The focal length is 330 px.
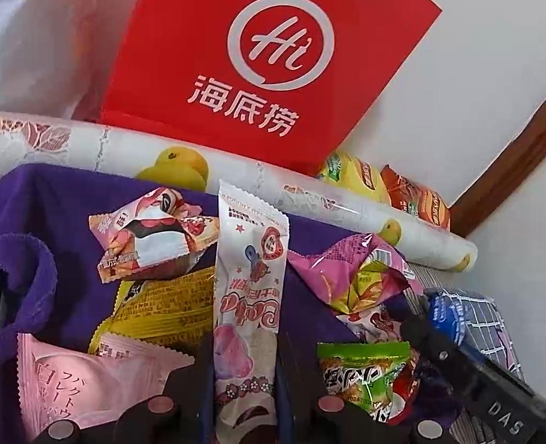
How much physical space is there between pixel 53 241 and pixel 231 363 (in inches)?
5.88

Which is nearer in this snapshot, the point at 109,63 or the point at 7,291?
the point at 7,291

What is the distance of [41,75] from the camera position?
176 millimetres

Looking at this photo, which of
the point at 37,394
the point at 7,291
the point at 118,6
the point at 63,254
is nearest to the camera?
the point at 37,394

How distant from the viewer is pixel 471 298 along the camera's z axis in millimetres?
419

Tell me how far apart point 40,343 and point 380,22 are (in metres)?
0.317

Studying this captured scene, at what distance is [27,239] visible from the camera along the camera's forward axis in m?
0.134

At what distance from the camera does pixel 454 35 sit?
358mm

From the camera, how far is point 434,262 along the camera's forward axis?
0.446 metres

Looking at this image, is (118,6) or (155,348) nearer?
(155,348)

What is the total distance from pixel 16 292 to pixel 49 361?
0.044 meters

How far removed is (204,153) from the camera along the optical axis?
234mm

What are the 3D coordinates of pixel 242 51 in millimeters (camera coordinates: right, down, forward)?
(-21, -132, 227)

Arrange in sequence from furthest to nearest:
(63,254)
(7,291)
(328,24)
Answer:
(328,24), (63,254), (7,291)

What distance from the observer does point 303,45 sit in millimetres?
232

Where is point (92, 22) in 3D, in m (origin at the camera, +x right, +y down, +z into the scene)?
(-0.141, -0.170, 0.202)

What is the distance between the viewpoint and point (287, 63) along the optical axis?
9.52 inches

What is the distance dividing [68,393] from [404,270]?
266mm

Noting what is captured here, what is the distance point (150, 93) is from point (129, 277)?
0.160 metres

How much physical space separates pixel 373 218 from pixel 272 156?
4.90 inches

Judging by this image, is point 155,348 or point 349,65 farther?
point 349,65

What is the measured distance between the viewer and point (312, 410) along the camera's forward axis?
0.237 feet

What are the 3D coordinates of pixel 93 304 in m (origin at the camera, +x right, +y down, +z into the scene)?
(-0.105, 0.046, 0.166)
